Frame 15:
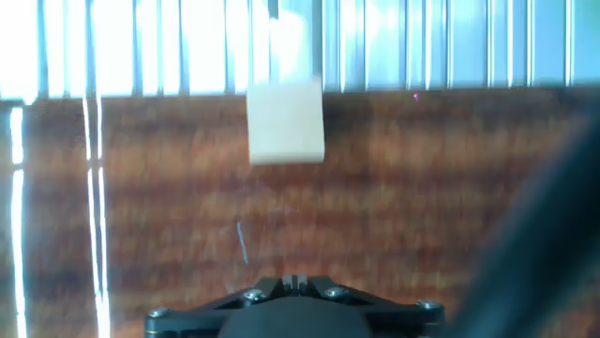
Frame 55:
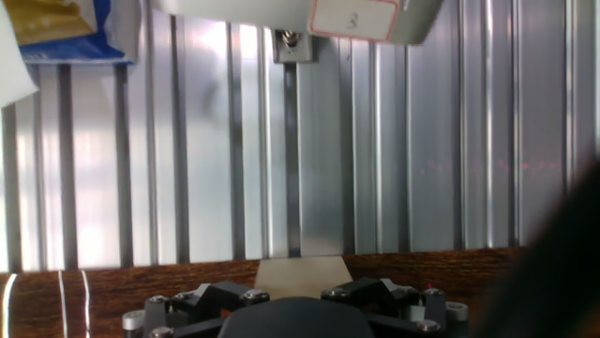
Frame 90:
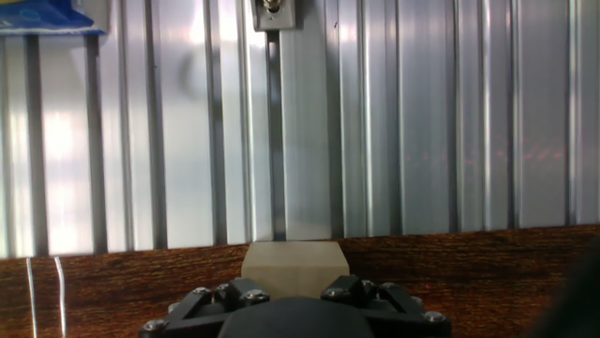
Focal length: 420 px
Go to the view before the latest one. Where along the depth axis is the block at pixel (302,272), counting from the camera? 27.6 cm.
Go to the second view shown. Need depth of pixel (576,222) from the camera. 31.0 cm.
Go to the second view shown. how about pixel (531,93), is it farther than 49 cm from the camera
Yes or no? No.
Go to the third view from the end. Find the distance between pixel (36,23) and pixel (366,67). 32.2 cm.
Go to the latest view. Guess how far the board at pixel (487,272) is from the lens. 29.1 cm.
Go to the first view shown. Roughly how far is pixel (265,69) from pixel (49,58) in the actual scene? 20.8 cm.
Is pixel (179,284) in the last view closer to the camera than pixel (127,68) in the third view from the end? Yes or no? Yes.
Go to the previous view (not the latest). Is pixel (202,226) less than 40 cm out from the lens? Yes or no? Yes.
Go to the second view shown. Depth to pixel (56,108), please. 30.1 cm.
